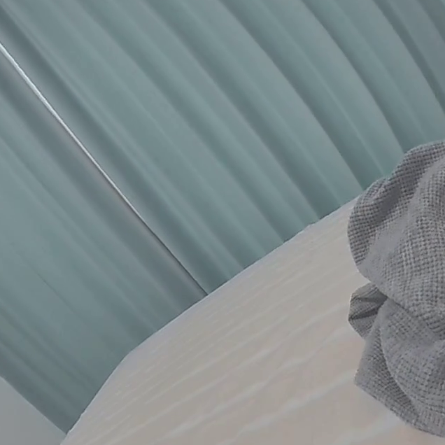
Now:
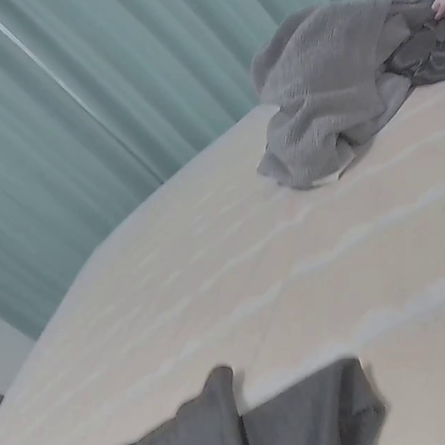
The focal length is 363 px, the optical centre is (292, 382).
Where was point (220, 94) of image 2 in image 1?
[268, 208]
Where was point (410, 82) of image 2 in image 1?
out of view
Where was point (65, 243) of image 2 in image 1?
[99, 339]
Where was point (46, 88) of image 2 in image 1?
[95, 182]
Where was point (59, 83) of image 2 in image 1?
[109, 179]
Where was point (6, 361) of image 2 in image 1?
out of view
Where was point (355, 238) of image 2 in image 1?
out of view
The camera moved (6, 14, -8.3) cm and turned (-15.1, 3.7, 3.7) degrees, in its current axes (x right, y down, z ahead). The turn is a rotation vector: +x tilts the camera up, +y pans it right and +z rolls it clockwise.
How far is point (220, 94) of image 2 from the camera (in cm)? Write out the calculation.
Same point in image 1: (268, 208)
Lens distortion: too large to triangulate
Estimated depth ≈ 120.1 cm
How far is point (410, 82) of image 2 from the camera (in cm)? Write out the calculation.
Same point in image 1: out of view, so can't triangulate
Estimated depth ≈ 30.2 cm
